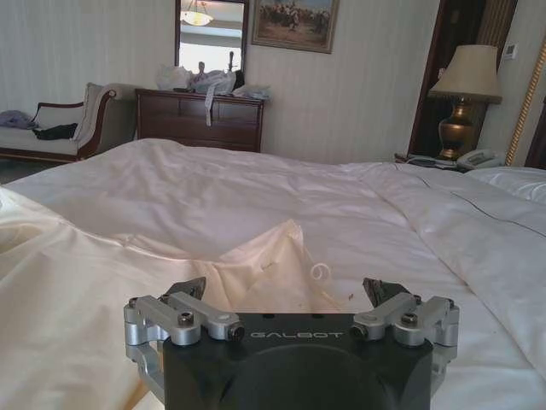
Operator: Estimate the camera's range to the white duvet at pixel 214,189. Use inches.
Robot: Approx. 38.0 in
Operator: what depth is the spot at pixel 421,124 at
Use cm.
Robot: Approx. 340.2 cm
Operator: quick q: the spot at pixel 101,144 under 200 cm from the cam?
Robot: Nope
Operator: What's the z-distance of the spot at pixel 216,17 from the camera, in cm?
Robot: Approx. 322.3 cm
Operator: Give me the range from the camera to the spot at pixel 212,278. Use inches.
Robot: Approx. 19.1 in
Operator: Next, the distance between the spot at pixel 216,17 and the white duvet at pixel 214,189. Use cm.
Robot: Approx. 290.6 cm
